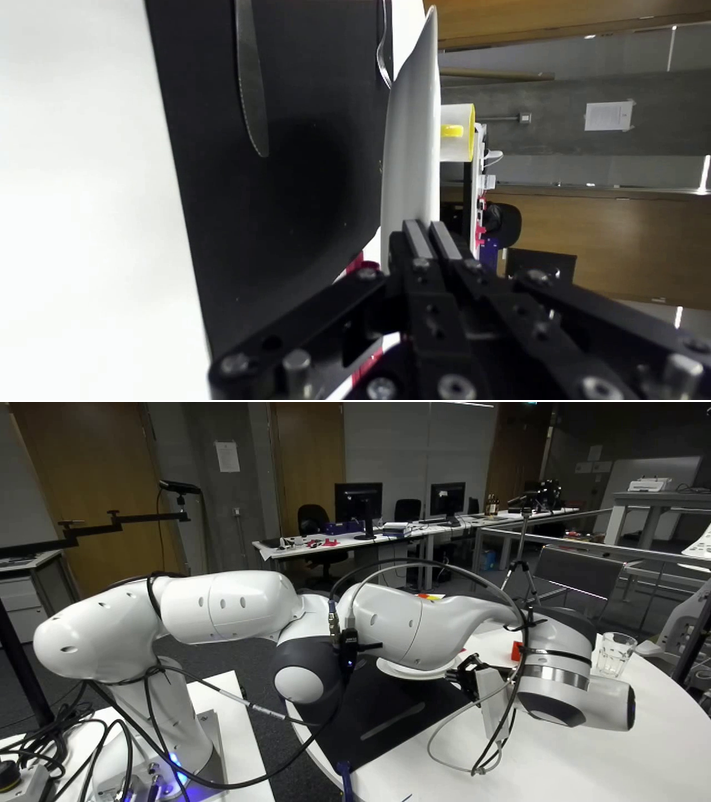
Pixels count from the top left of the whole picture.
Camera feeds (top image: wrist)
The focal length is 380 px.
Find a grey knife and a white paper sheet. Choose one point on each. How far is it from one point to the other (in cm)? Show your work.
Grey knife: at (253, 94), depth ≈ 22.0 cm
White paper sheet: at (608, 116), depth ≈ 380.2 cm
Difference in the image plane ≈ 275.3 cm
Depth difference = 380.2 − 22.0 = 358.2 cm
Distance = √(difference in the image plane² + depth difference²) = √(275.3² + 358.2²) = 451.8 cm
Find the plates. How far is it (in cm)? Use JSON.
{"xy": [408, 150], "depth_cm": 19.8}
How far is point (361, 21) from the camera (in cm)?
37.3
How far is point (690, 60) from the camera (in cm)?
345.1
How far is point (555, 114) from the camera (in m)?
3.950
